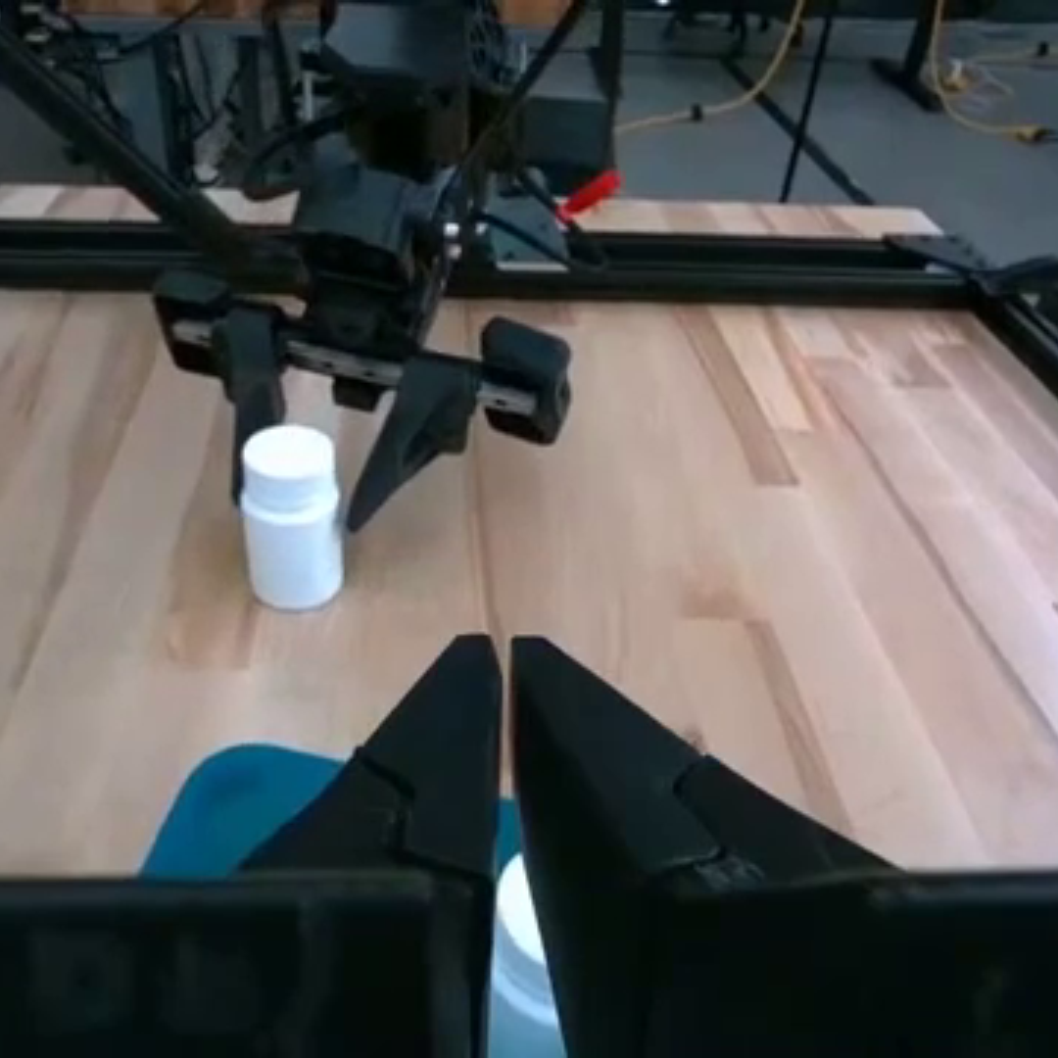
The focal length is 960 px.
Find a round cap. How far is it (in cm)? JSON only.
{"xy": [292, 480], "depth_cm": 37.2}
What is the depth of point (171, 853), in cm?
24.9
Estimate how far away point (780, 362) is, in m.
0.584
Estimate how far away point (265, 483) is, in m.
0.373
